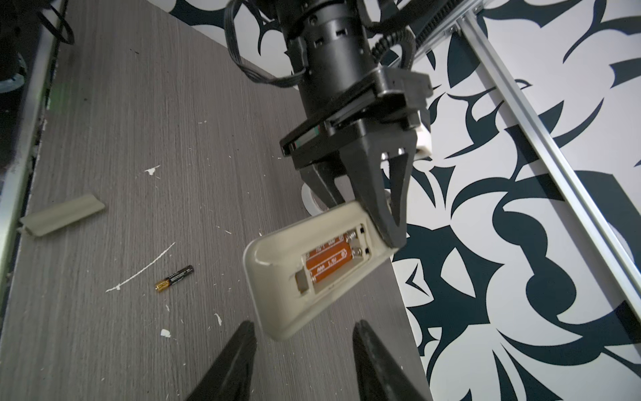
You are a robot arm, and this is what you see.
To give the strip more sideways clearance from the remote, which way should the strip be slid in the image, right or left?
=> Left
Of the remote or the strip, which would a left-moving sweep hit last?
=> The strip
